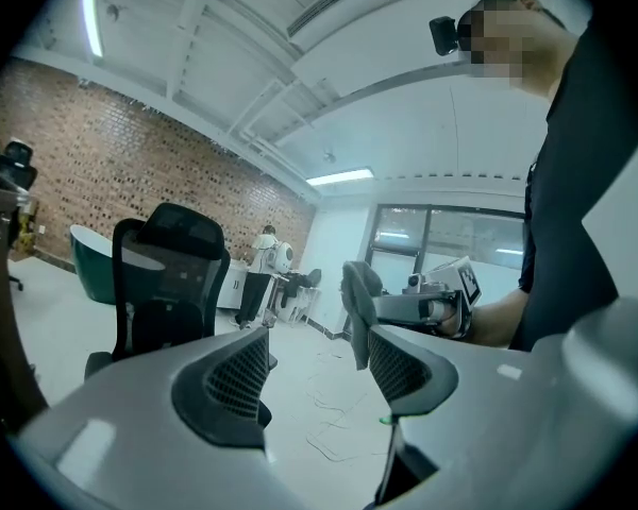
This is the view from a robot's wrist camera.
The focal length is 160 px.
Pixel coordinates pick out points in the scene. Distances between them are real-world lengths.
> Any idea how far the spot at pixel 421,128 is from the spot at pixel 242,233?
They're about 300 cm apart.
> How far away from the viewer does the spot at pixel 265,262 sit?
Approximately 228 cm.
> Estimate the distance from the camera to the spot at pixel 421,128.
Roughly 137 cm.
